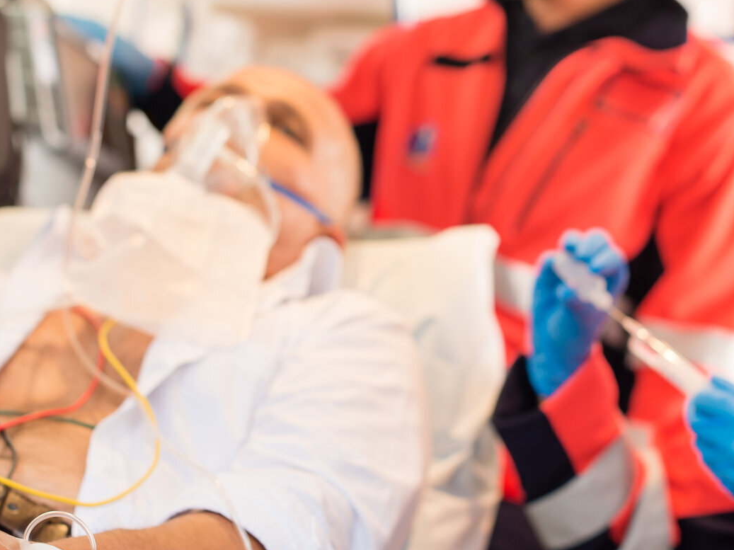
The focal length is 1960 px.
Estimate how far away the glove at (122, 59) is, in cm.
245.0
